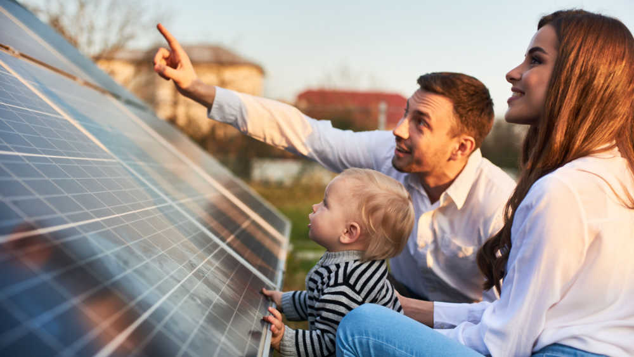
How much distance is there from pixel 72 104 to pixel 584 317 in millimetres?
2384

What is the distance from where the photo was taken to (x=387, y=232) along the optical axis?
2.28m

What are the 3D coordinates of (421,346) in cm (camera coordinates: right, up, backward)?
(35, -57, -174)

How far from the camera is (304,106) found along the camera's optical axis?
14.1 meters

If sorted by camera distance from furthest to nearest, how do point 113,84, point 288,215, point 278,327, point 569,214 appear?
point 288,215 > point 113,84 > point 278,327 > point 569,214

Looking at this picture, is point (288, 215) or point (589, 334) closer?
point (589, 334)

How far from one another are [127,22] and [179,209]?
9846mm

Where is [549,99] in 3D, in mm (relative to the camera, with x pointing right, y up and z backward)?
(903, 307, -1997)

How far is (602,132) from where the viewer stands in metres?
1.91

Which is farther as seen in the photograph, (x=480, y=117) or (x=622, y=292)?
(x=480, y=117)

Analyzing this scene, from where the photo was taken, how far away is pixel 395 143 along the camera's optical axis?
3.64 m

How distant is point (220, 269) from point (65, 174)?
2.12 feet

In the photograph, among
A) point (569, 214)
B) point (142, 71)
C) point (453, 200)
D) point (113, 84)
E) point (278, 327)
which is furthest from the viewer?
point (142, 71)

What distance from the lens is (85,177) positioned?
171 cm

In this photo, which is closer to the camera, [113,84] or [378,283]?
[378,283]

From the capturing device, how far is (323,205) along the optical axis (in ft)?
7.91

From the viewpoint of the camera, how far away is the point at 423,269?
3.34 m

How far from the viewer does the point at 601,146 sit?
191cm

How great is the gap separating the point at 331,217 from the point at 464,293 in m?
1.40

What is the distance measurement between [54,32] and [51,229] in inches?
126

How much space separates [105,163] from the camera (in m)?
2.03

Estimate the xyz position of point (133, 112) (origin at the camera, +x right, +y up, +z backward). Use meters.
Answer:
(-1.37, 0.49, -3.86)

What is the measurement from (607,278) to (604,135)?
0.55 m
